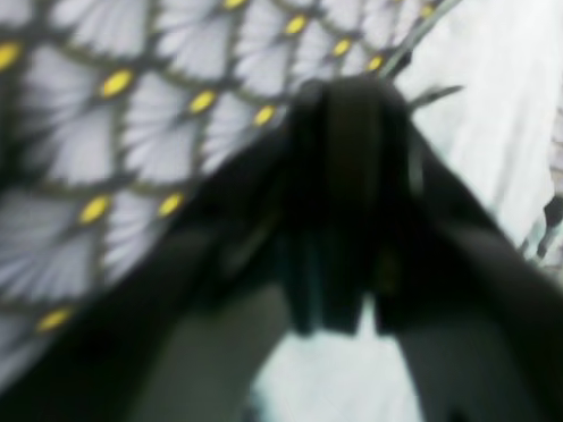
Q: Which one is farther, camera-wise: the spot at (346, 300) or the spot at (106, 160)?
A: The spot at (106, 160)
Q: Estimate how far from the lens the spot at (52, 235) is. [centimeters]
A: Approximately 13.2 cm
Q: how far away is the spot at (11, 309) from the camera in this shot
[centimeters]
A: Approximately 13.2 cm
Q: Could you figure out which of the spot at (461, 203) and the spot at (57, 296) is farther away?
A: The spot at (57, 296)
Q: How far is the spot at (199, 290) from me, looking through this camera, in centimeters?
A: Approximately 7.6 cm
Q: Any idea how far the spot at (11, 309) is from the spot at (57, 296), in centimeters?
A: Approximately 1.0 cm
